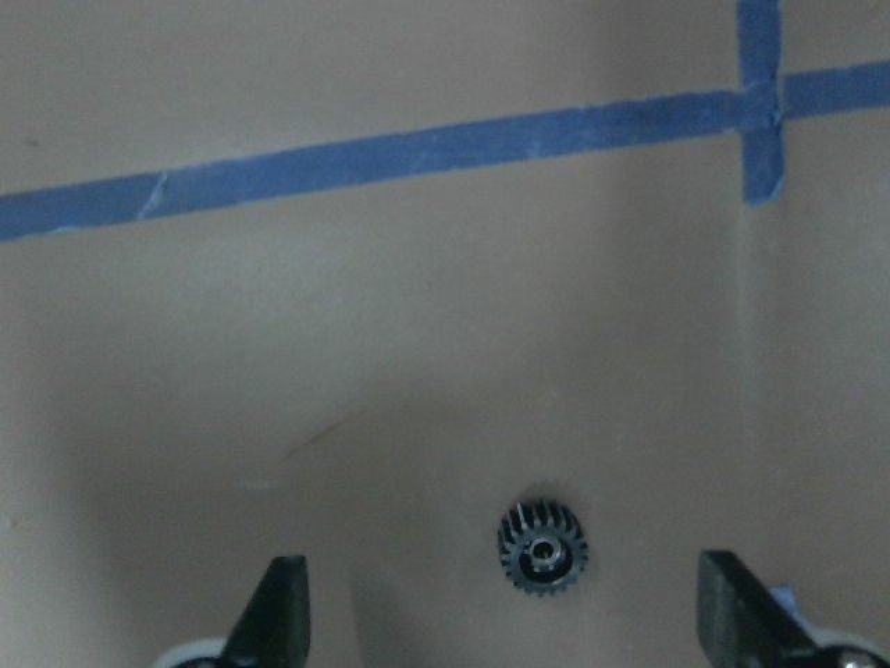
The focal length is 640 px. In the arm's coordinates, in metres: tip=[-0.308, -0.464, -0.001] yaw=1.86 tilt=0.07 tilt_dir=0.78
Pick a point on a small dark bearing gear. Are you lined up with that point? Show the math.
Small dark bearing gear: at (543, 543)
Going straight down, the gripper lands at: (497, 562)
Gap right in the image ≈ 0.012 m
Gap up in the image ≈ 0.004 m
Image right, in the arm's axes = (cos(yaw), sin(yaw)) = (cos(1.86), sin(1.86)) = (-0.285, 0.958)
Image up, in the arm's axes = (-sin(yaw), cos(yaw)) = (-0.958, -0.285)
Move = gap right × image right + gap up × image up = 0.012 × (-0.285, 0.958) + 0.004 × (-0.958, -0.285) = (-0.007, 0.010) m
New position = tip + move = (-0.308, -0.464) + (-0.007, 0.010) = (-0.315, -0.454) m
Length of the move = √((-0.007)² + 0.010²) = 0.012 m
Lined up (within 0.02 m)? 0.012 < 0.02, so yes
